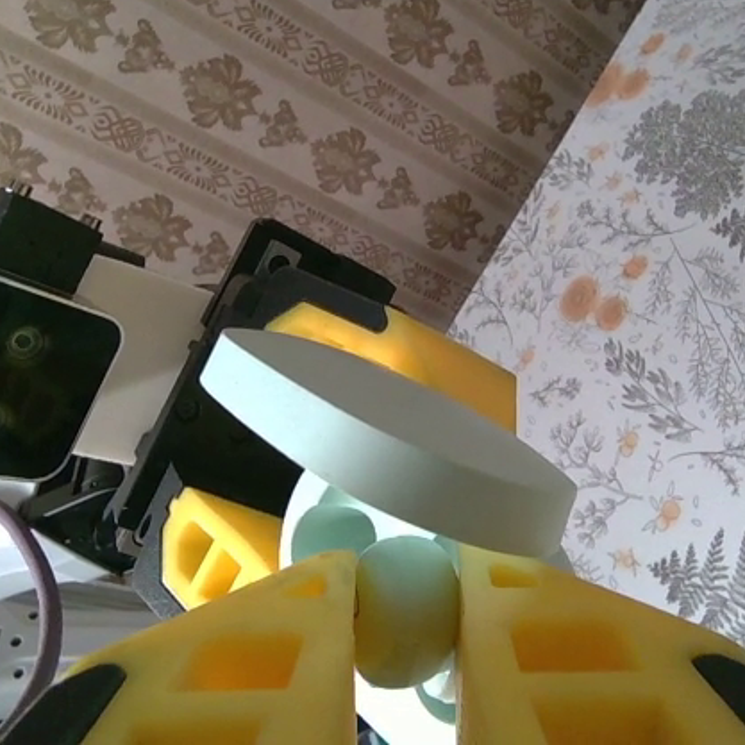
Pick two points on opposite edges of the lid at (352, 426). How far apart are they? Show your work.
Physical span ≈ 5.0 cm
Opposite edges: (208, 363), (567, 522)
Span in pixels = √((567 − 208)² + (522 − 363)²) = 393 px
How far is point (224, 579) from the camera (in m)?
0.141
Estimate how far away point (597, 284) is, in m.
0.559
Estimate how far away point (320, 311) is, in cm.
14.9
